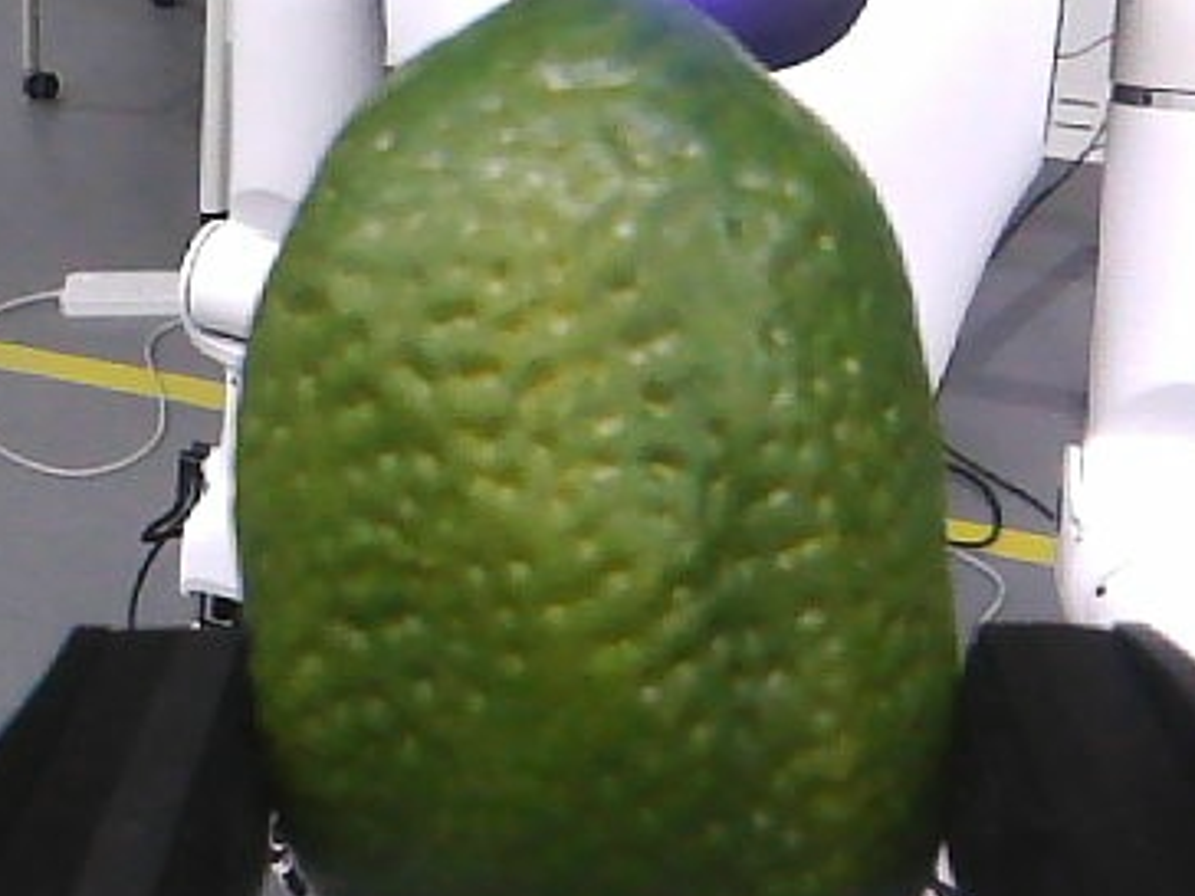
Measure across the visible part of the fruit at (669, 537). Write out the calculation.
Actual span ≈ 5.0 cm
Endpoints: (247, 583), (939, 508)
Span in pixels = √((939 - 247)² + (583 - 508)²) = 696 px
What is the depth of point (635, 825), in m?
0.106
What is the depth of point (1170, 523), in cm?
71.0
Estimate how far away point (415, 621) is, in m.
0.106
